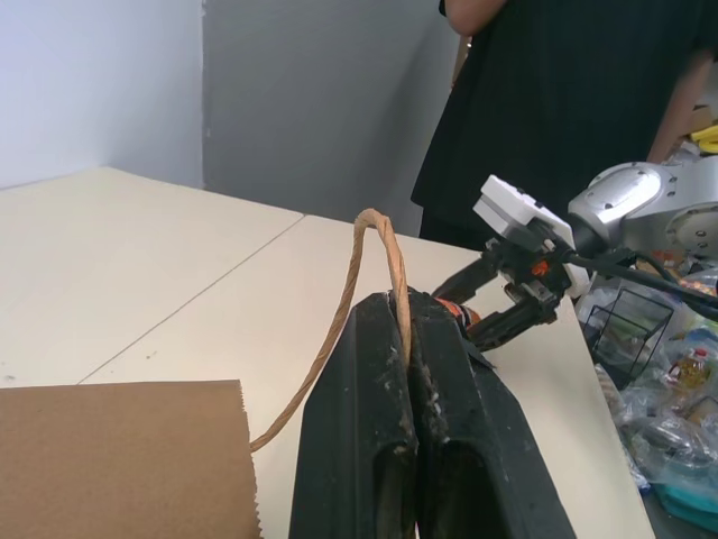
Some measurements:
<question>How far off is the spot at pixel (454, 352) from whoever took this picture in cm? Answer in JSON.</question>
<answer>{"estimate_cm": 6.8}</answer>
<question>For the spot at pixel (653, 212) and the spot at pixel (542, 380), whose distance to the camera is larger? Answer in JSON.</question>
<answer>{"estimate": "spot at pixel (542, 380)"}</answer>
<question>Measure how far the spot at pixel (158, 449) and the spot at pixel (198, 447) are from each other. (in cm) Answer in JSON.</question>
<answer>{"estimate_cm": 0.9}</answer>
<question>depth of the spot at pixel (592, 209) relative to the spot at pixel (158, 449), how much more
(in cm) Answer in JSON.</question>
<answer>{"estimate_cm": 19.9}</answer>
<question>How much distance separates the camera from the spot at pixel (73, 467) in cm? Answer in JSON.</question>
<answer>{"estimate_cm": 9.8}</answer>
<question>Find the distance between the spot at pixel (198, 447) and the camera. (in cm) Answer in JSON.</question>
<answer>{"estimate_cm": 11.3}</answer>
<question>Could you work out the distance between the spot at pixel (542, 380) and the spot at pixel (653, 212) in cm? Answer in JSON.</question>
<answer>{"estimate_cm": 16.6}</answer>
